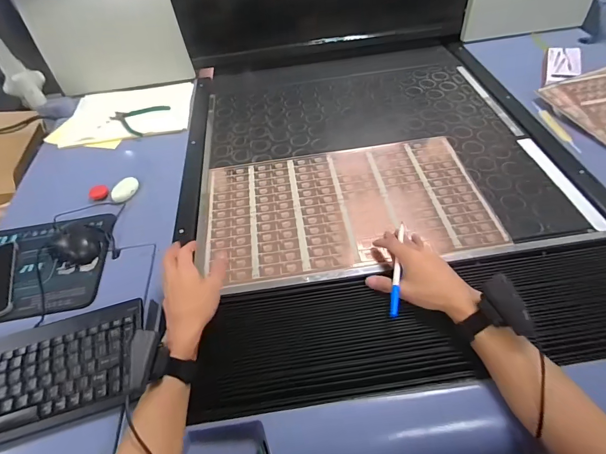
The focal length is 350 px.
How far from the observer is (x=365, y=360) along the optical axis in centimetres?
51.1

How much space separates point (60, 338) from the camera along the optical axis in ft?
1.65

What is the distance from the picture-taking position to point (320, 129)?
0.82 meters

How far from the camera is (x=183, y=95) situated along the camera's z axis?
0.97 metres

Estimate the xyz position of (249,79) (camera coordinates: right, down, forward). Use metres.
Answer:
(-0.156, -0.427, 1.022)

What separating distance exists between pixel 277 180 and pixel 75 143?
0.52m

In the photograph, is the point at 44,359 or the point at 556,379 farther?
the point at 44,359

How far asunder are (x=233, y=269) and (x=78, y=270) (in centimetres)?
27.4

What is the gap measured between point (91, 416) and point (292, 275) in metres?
0.33

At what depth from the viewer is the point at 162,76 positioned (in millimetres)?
1005

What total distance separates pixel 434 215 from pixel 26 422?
666 millimetres

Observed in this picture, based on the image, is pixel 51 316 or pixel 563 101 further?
pixel 563 101

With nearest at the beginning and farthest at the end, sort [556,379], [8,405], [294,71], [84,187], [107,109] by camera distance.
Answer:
[556,379], [8,405], [84,187], [107,109], [294,71]

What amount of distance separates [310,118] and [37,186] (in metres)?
0.62

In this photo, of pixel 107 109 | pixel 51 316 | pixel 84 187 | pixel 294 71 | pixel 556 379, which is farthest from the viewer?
pixel 294 71

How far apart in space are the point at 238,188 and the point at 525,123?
634 millimetres

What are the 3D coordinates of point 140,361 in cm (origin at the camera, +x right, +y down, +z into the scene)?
(-18.4, 15.2, 40.0)

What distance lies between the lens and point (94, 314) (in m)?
0.54

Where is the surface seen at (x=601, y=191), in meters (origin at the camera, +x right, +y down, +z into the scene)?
(0.538, -0.065, 0.637)

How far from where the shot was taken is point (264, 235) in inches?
24.92

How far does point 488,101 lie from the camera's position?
0.84m

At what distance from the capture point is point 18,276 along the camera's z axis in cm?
60.7

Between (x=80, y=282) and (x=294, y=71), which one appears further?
(x=294, y=71)
